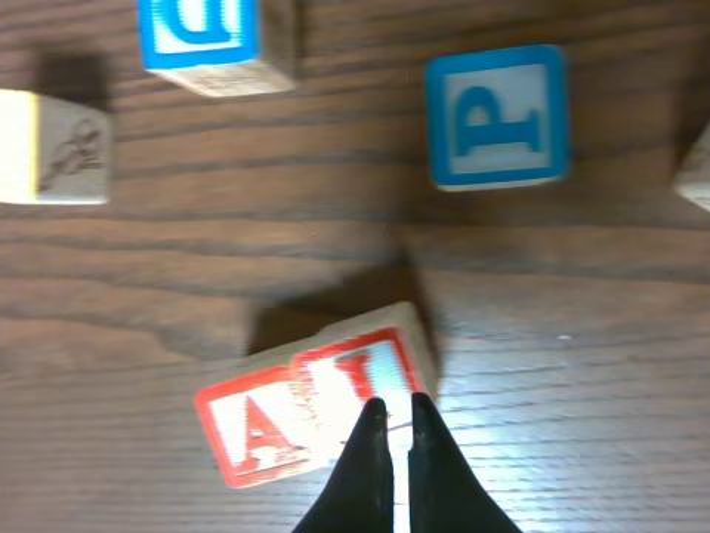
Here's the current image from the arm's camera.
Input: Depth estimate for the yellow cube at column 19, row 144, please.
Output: Approx. 13.4 centimetres
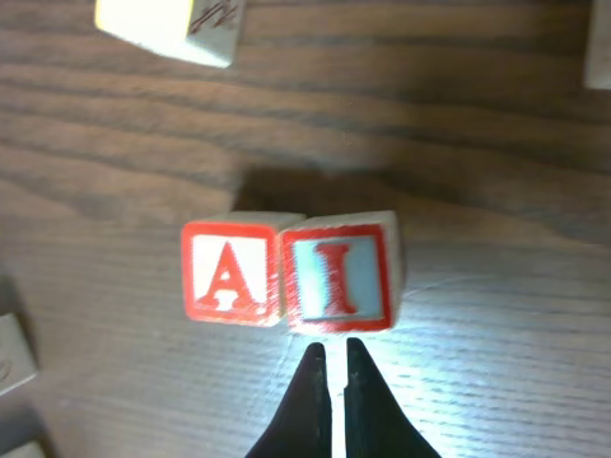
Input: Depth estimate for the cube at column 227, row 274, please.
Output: Approx. 12.0 centimetres
